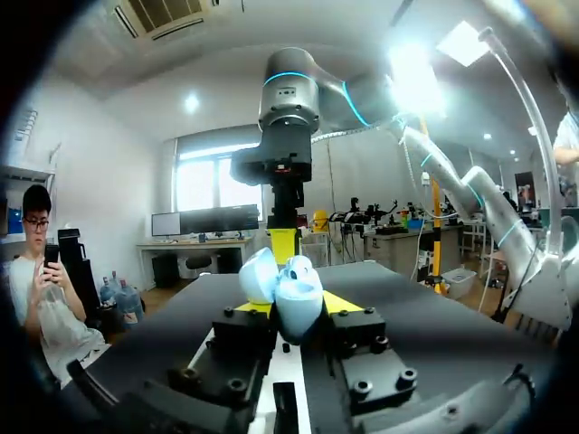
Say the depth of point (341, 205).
Roughly 281.2 centimetres from the viewpoint.
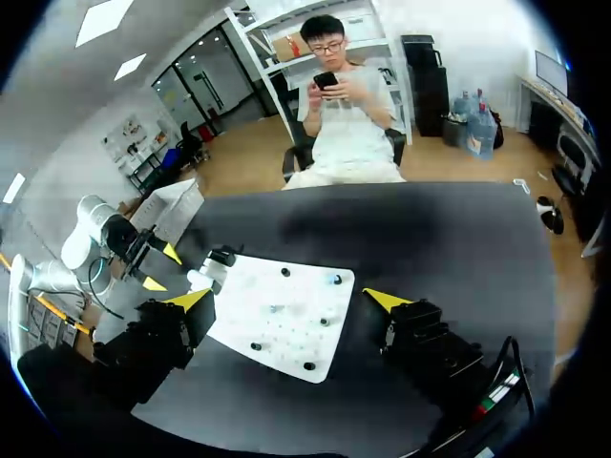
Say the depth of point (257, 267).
Roughly 33.5 centimetres from the viewpoint.
